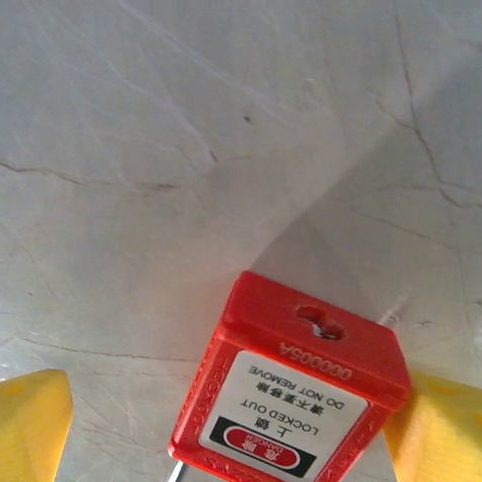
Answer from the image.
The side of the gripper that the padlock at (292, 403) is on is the right.
